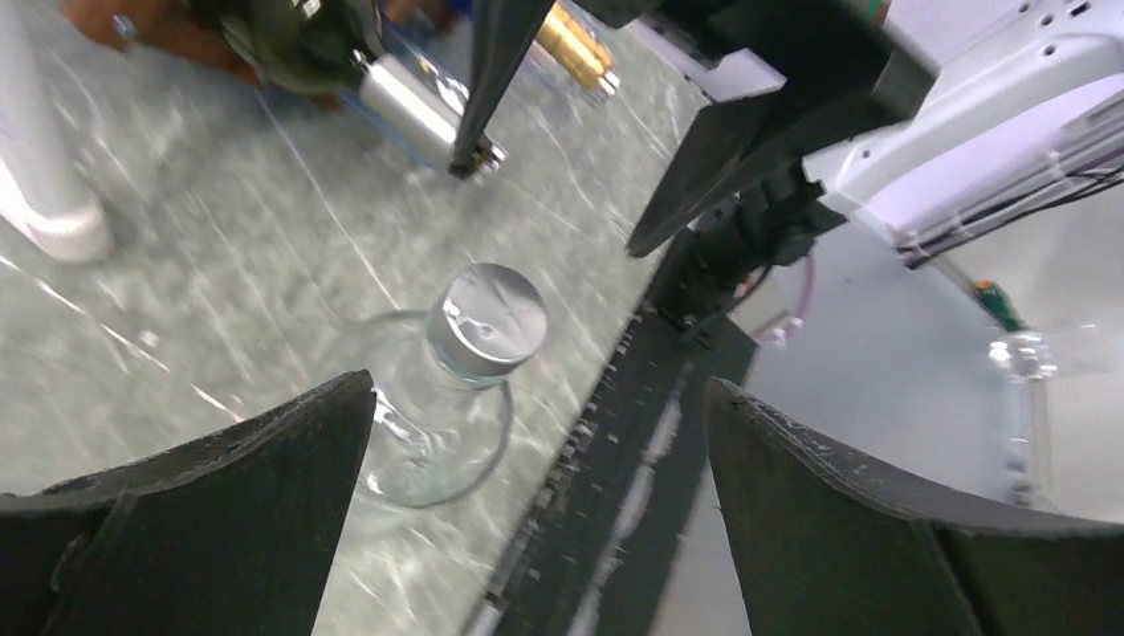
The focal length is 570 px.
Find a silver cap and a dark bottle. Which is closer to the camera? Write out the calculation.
Silver cap: at (485, 325), depth ~ 16.6 cm
Dark bottle: at (310, 43), depth ~ 27.8 cm
Depths: 16.6 < 27.8
Closer: silver cap
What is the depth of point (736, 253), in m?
0.519
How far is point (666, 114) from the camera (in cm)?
65.0
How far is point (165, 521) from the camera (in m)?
0.072
